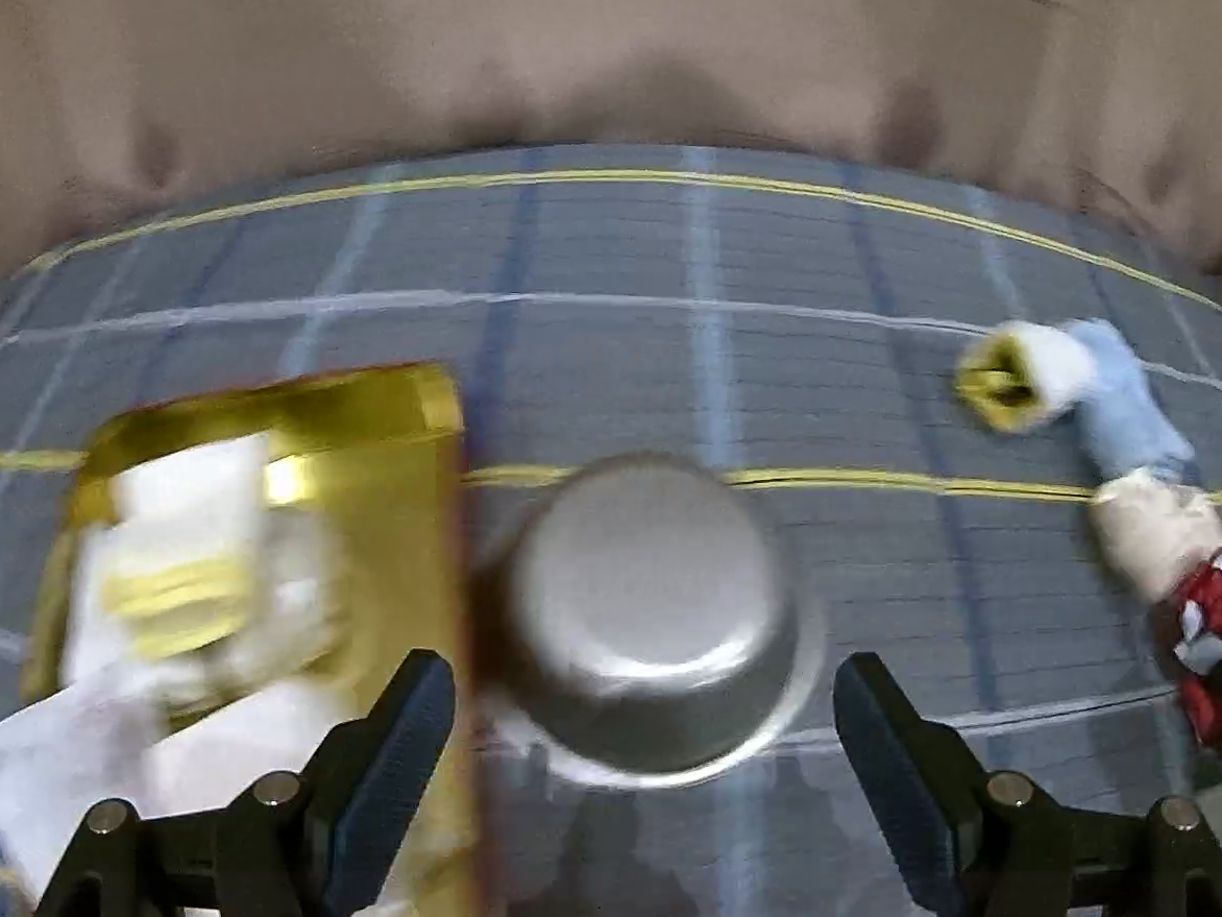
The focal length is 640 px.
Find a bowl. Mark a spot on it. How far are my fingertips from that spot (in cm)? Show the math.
Where the fingertips would meet: pixel (640, 647), depth: about 13.1 cm
Bowl: pixel (654, 619), depth: about 18.5 cm
Ahead = object depth - fingertip depth = 18.5 - 13.1 = 5.4 cm
Right of the fingertips: about 0.4 cm
Down from the fingertips: about 0.6 cm
Total distance = sqrt(ahead^2 + right^2 + down^2) = sqrt(5.4^2 + 0.4^2 + 0.6^2) = 5.4 cm
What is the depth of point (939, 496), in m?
0.264
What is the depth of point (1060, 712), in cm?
20.8
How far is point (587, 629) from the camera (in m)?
0.183
